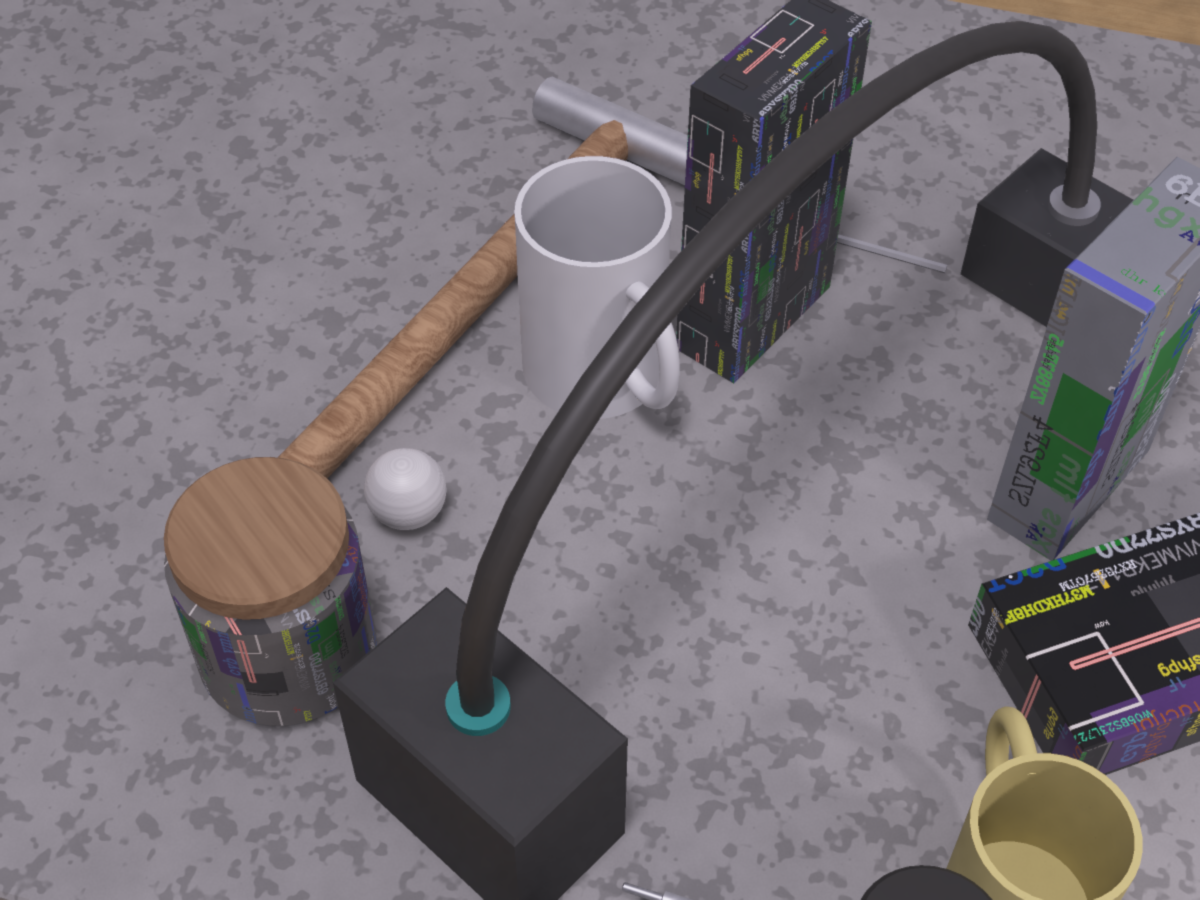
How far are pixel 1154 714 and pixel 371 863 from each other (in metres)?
0.343

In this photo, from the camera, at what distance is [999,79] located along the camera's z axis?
3.443 ft

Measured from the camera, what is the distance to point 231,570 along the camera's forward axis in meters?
0.703

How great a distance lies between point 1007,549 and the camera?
83.6 centimetres

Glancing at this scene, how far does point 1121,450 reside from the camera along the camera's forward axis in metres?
0.812

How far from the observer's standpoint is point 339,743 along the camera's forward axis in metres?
0.770

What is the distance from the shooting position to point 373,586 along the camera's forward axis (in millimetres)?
821

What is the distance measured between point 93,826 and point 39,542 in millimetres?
159

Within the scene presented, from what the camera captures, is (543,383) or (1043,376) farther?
(543,383)

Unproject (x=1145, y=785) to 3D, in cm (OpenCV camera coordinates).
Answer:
(24.2, 14.9, 75.8)

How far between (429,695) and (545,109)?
44.0cm

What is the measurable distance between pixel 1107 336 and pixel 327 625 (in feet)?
1.144

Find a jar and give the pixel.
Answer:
(268, 588)

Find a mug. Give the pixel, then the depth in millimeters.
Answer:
(1045, 824), 719 millimeters

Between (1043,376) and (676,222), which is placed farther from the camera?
(676,222)

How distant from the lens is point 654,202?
2.750 ft

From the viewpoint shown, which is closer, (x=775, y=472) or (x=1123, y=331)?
(x=1123, y=331)

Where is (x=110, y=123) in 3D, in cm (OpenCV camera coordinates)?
(-29.2, -19.5, 102.3)

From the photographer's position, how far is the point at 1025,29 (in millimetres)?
752
